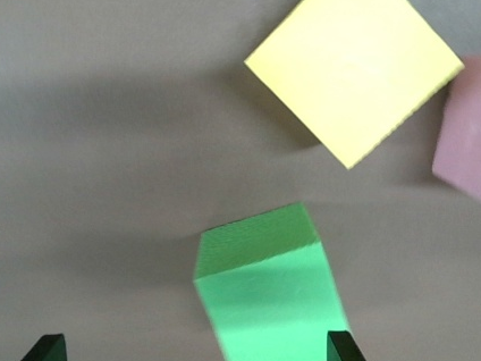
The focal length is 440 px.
If the yellow foam cube located at (353, 61) is tapped gently on its left side as the camera sees it, so it shifts a bit, are the green cube located at (264, 283) and the yellow foam cube located at (353, 61) further apart or closer together afterwards?
A. further apart B. closer together
A. further apart
After a horizontal flip of the image, would the yellow foam cube located at (353, 61) sit on the left side of the green cube located at (264, 283)?
A. yes B. no
A. yes
If the picture were flipped upside down, would the yellow foam cube located at (353, 61) be above the green cube located at (264, 283)?
A. yes B. no
B. no
If this photo were flipped upside down, would the yellow foam cube located at (353, 61) appear above the green cube located at (264, 283)?
A. no B. yes
A. no
